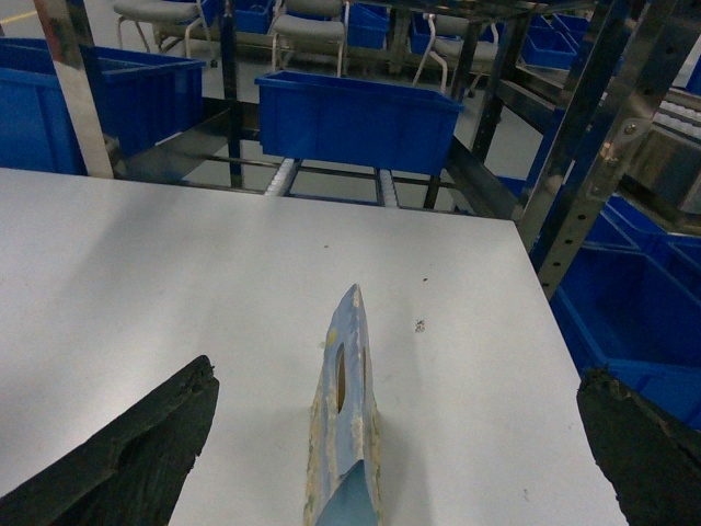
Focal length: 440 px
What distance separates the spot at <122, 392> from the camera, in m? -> 0.367 meters
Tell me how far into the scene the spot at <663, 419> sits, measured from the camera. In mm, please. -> 81 millimeters
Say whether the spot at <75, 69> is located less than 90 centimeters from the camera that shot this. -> Yes
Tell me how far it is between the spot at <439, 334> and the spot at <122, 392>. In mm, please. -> 298 millimeters
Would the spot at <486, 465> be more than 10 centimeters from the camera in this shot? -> Yes
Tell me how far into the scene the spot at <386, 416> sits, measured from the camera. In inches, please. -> 14.7 inches
